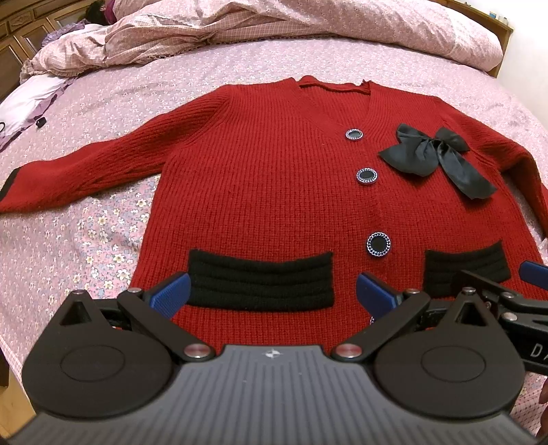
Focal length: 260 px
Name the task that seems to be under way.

Possibly folding a cardigan

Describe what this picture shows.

A red knitted cardigan with a dark bow and black pocket trims lies spread out on a floral bedspread, with a black gripper in front of it.

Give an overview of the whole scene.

A red ribbed cardigan with round dark buttons, black pocket trims and a dark bow is laid out on a bed with a pale floral cover. Rumpled pink bedding is bunched up along the far side, and a wooden cabinet is partly visible at the upper left. Black gripper parts with blue pieces fill the bottom of the view, and another black device reaches in from the right.

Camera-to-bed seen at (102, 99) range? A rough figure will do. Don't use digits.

Seventeen inches

